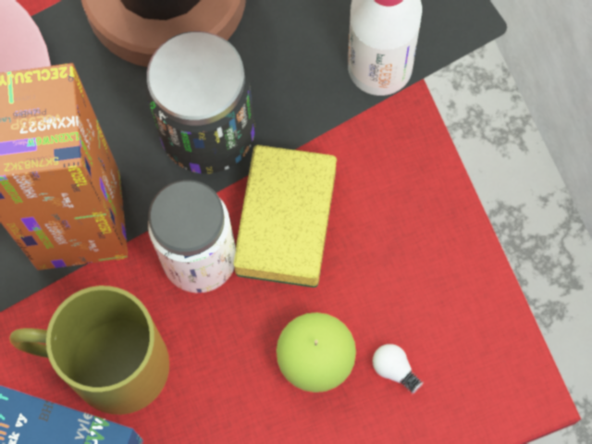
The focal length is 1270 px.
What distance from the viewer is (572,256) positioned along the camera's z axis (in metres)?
1.810

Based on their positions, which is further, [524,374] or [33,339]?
[524,374]

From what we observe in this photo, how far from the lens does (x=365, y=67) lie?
1.031m

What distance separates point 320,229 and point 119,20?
0.814 ft

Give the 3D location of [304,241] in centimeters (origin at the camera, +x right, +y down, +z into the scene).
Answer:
(0.7, 1.6, 100.2)

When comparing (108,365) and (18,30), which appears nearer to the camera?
(108,365)

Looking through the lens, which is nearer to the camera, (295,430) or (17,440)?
(17,440)

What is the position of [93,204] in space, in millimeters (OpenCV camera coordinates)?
(-144, -12, 904)

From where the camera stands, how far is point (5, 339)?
1.016m

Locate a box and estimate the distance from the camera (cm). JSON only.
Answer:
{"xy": [57, 171], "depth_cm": 83.5}

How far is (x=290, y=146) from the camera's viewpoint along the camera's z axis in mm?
1062

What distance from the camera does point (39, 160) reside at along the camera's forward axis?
0.834 metres

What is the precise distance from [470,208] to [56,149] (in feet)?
1.206

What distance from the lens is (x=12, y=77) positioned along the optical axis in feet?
2.797

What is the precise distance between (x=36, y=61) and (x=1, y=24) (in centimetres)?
5.0

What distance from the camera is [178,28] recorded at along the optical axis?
105.9cm

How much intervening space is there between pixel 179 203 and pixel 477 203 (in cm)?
26.2

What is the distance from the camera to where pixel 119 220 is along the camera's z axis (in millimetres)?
1011

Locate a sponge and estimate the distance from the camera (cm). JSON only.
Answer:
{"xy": [285, 216], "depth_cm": 100.9}
